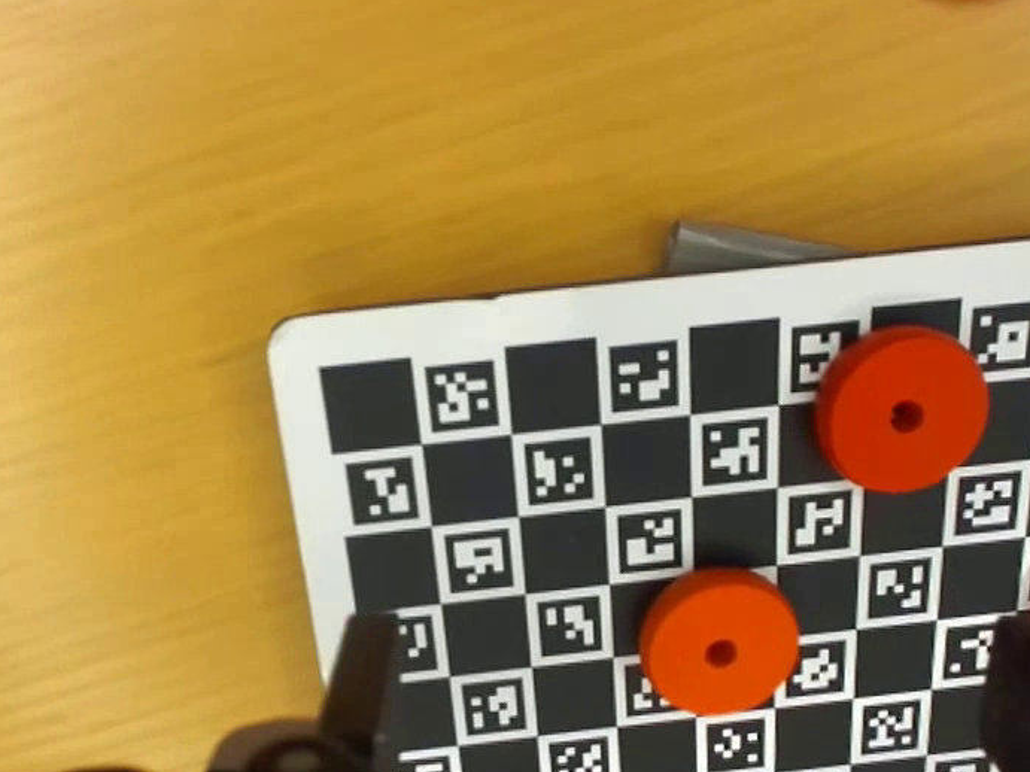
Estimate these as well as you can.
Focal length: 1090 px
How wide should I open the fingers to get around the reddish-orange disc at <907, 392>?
around 4 centimeters

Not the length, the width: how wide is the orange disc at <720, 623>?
around 4 centimeters

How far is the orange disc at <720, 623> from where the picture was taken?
around 25 centimeters

